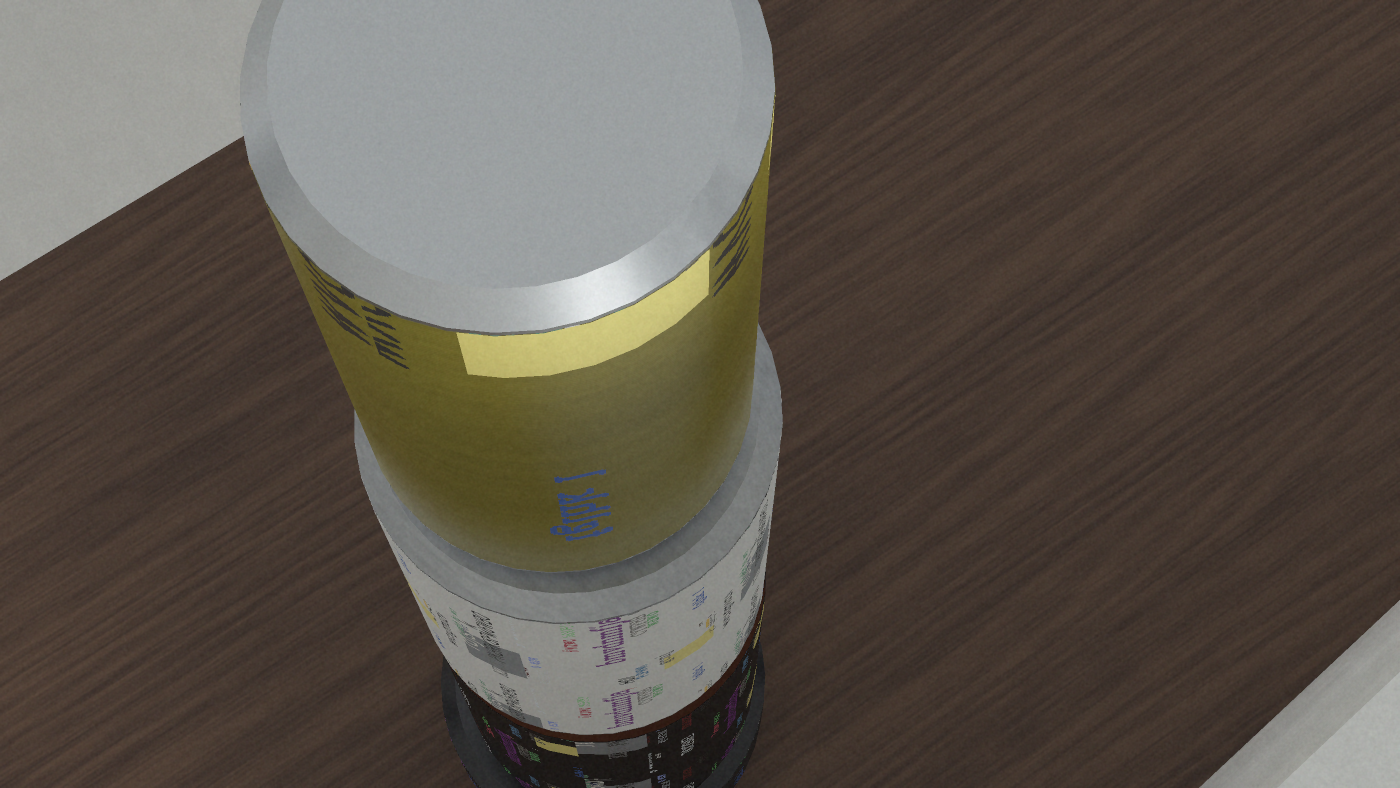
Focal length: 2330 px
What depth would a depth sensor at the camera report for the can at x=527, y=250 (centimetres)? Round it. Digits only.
28

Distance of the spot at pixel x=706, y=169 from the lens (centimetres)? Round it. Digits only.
28

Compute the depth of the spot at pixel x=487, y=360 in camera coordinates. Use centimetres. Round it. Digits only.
29

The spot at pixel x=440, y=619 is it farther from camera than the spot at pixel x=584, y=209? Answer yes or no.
yes

